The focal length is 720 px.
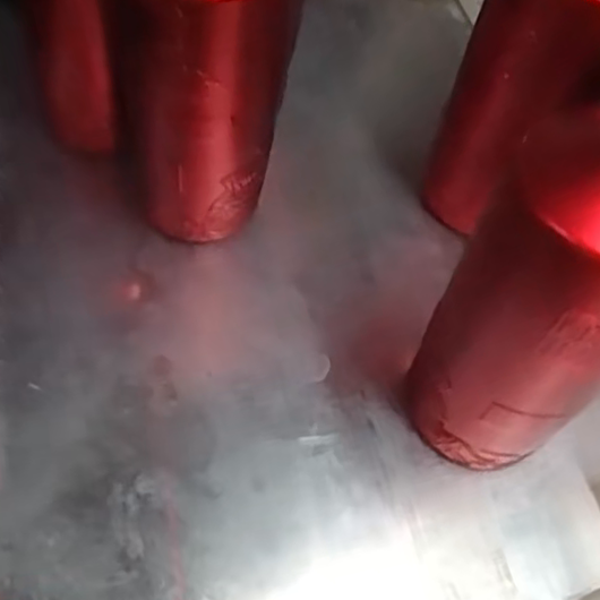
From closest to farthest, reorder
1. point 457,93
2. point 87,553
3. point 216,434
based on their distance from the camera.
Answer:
1. point 87,553
2. point 216,434
3. point 457,93

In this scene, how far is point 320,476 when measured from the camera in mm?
376

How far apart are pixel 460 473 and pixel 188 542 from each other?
144mm

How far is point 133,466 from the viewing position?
361mm

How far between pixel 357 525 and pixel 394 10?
478mm

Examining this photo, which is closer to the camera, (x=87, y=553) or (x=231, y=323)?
(x=87, y=553)

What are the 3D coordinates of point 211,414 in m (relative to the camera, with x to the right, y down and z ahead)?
(-0.047, 0.060, 0.383)

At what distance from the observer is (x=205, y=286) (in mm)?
422

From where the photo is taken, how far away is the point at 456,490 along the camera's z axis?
0.39 meters

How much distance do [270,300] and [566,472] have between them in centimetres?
18.2

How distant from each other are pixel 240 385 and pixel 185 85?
0.16m

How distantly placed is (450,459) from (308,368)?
0.09 meters

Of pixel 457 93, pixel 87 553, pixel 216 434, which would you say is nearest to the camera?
pixel 87 553

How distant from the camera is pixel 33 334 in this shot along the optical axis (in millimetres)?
396

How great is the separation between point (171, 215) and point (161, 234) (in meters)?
0.02

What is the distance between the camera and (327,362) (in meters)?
0.41

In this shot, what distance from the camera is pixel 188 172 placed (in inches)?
15.26

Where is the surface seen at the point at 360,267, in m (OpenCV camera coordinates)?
(0.036, -0.020, 0.448)

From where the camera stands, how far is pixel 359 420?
1.299 feet

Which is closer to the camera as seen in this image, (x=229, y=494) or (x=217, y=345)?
(x=229, y=494)

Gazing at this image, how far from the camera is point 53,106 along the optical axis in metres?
0.47

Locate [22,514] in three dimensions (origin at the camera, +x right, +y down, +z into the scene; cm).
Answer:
(-13.3, 10.2, 34.2)

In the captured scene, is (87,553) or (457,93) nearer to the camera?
(87,553)
